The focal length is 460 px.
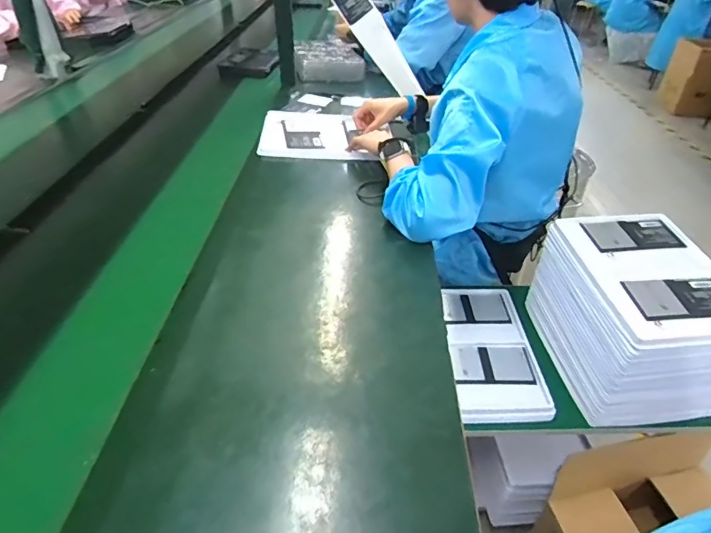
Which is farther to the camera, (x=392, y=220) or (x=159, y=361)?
(x=392, y=220)

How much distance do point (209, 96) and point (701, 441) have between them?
1594 millimetres

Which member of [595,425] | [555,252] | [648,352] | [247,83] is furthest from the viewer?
[247,83]

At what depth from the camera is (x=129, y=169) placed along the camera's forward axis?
125.0cm

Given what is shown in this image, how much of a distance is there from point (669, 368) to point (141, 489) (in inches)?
29.19

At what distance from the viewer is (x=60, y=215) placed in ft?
3.472

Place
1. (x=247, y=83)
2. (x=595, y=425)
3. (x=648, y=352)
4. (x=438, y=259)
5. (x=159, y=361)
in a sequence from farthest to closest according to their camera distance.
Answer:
(x=247, y=83), (x=438, y=259), (x=595, y=425), (x=648, y=352), (x=159, y=361)

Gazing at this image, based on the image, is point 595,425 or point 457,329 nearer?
point 595,425

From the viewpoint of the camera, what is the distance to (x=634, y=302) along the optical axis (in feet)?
2.355

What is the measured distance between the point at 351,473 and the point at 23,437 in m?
0.401

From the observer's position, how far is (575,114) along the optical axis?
0.894 metres

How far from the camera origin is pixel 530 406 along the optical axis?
0.796 meters

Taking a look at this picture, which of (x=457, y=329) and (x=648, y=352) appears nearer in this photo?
(x=648, y=352)

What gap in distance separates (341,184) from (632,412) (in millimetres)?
706

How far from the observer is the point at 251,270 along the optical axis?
745 mm

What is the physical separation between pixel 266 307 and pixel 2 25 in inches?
68.81

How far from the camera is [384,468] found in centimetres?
49.3

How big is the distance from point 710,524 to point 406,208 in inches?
25.78

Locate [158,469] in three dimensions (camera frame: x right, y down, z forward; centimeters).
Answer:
(-19.3, 20.1, 47.5)

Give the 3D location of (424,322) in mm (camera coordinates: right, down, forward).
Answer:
(105, 84, 689)

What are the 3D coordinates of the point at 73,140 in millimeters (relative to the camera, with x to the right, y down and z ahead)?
(-890, -400, 1547)

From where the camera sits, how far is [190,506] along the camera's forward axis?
0.451 m

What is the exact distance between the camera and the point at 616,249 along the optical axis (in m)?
0.828
